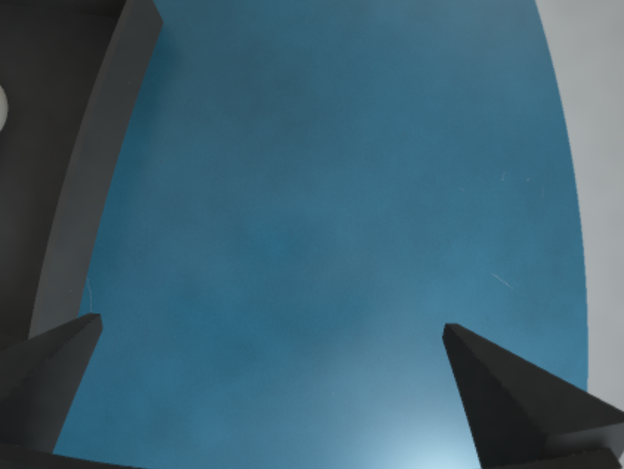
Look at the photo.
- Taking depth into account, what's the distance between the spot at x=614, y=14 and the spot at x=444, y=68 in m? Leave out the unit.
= 1.333
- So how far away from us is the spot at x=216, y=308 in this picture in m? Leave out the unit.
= 0.175
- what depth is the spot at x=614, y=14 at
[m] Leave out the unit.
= 1.070
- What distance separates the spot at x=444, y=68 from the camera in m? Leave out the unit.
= 0.185
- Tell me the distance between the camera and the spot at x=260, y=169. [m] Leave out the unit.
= 0.178
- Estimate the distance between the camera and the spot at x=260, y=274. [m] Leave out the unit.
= 0.177
